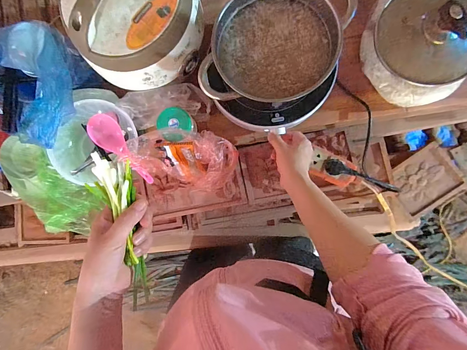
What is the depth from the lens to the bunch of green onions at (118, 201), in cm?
34.9
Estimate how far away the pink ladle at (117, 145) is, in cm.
59.7
